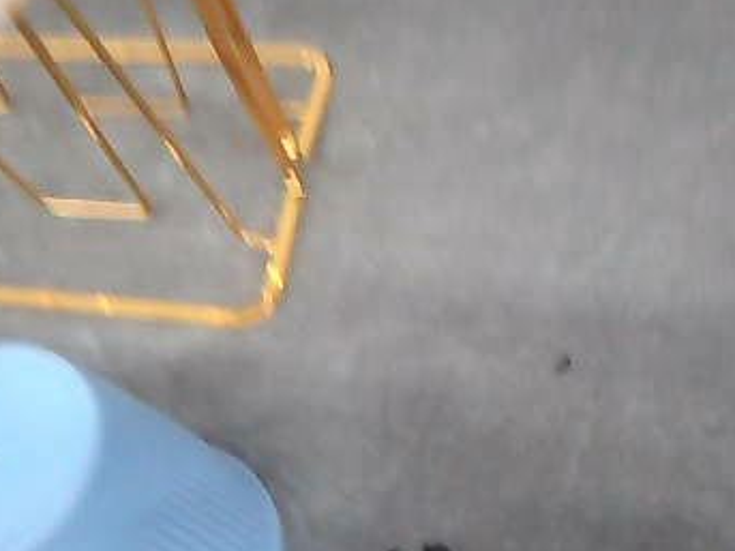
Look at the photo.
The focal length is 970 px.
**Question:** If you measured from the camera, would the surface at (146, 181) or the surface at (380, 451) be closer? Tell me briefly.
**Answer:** The surface at (380, 451) is closer to the camera.

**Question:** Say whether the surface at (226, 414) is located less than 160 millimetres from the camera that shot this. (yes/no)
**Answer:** No.

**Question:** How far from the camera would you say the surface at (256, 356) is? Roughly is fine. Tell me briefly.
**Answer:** Around 346 millimetres.

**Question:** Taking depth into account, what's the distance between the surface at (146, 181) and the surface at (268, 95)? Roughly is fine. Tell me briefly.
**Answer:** Roughly 82 millimetres.

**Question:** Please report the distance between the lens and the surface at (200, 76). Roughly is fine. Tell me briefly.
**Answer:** The surface at (200, 76) sits about 419 millimetres away.

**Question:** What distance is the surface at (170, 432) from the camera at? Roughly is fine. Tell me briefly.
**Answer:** Roughly 262 millimetres from the viewpoint.

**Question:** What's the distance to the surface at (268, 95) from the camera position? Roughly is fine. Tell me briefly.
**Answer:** The camera is 339 millimetres from the surface at (268, 95).

